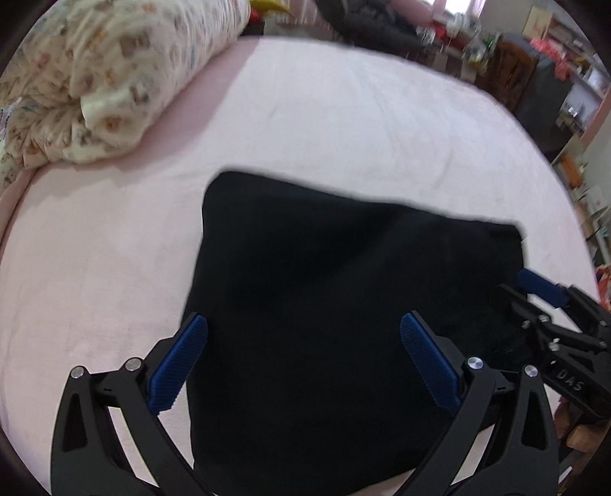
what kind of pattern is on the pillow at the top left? it has a floral-looking print in soft, muted colors on a cream background.
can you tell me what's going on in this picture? a piece of black fabric is spread out on a pale pink bed in front of black grippers with blue pads, with a patterned pillow and a cluttered room behind.
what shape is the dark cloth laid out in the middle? roughly rectangular
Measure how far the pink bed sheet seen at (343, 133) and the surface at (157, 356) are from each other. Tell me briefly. It comes to 0.296 metres.
